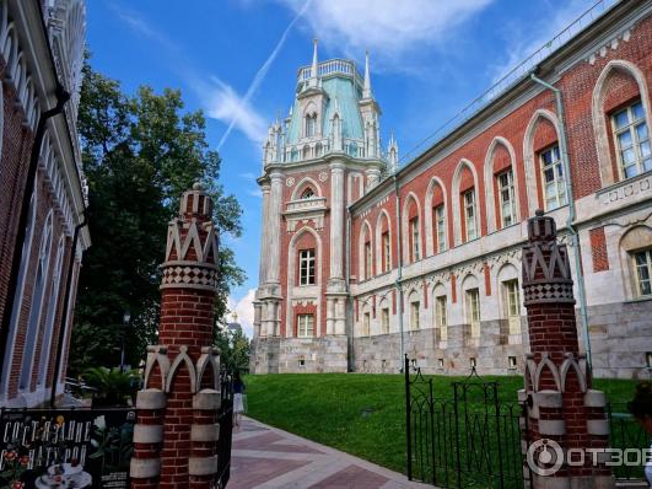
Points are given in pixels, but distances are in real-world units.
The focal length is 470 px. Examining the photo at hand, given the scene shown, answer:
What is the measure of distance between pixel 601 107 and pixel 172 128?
21226mm

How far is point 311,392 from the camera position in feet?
59.2

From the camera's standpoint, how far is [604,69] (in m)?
14.3

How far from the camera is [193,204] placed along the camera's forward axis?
5.37 meters

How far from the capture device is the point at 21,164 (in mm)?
9018

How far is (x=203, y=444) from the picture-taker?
459 cm

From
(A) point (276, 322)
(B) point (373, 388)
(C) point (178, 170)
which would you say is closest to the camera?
(B) point (373, 388)

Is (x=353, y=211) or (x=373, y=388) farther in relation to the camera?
(x=353, y=211)

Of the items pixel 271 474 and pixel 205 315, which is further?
pixel 271 474

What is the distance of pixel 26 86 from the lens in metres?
8.36

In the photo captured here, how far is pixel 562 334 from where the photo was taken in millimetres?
5855

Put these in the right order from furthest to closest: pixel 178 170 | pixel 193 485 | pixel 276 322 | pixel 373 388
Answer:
pixel 276 322 → pixel 178 170 → pixel 373 388 → pixel 193 485

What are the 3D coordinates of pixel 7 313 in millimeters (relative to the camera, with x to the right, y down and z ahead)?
(-5896, 1288, 8875)

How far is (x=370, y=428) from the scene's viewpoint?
11.5m

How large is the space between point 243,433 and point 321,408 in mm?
3015

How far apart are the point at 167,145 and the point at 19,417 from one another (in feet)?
78.8

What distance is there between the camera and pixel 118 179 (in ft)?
78.8

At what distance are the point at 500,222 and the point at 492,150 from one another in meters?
3.15

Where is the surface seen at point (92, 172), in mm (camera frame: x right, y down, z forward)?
(-11959, -3691, 24399)

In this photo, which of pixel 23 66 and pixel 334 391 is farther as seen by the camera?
pixel 334 391

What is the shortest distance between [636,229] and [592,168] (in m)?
2.57

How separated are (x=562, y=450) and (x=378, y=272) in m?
22.8

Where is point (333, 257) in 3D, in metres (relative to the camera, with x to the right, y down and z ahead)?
(0.51, 0.86, 31.09)
